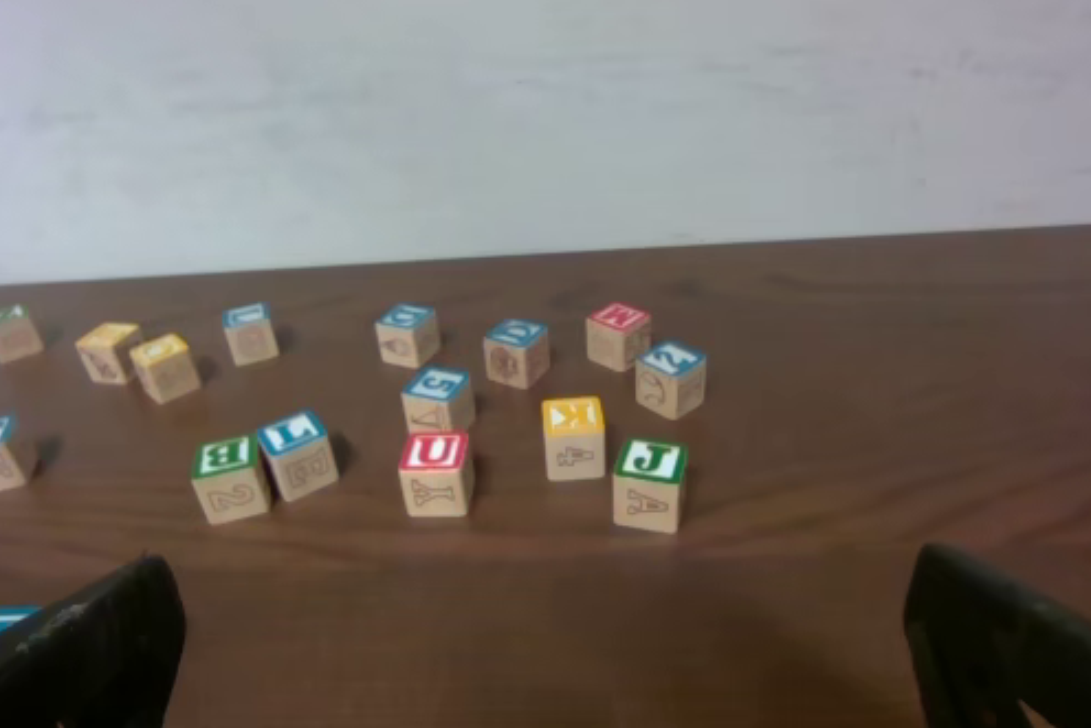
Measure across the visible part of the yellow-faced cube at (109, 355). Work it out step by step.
Physical size: about 3.9 cm
Edges: (109, 324), (109, 381)
Apparent size = 381 - 324 = 57 px
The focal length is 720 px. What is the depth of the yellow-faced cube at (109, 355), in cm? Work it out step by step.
Distance from the camera = focal length * physical size / apparent size = 720 * 3.9 / 57 = 49.3 cm
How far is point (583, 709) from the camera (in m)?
0.257
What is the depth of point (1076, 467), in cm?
34.4
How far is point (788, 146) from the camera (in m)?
0.591
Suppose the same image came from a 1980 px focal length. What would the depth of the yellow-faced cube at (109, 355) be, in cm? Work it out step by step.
Distance from the camera = focal length * physical size / apparent size = 1980 * 3.9 / 57 = 135.5 cm
